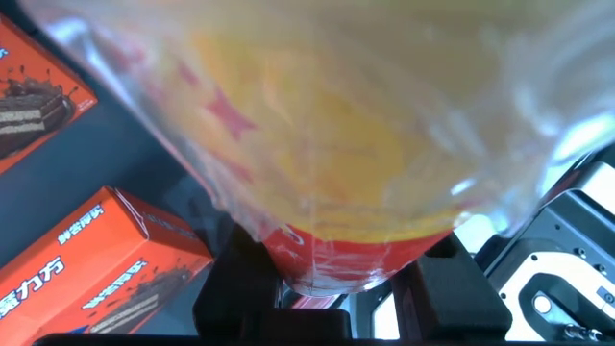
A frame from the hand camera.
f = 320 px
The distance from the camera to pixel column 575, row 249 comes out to 34.3 centimetres.
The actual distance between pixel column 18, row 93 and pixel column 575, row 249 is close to 54.4 centimetres.
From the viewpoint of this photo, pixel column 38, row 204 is 23.5 centimetres away.
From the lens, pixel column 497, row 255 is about 35.2 centimetres away.
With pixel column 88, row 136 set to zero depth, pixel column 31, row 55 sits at -3.8 centimetres.
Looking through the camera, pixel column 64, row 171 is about 24.5 centimetres away.
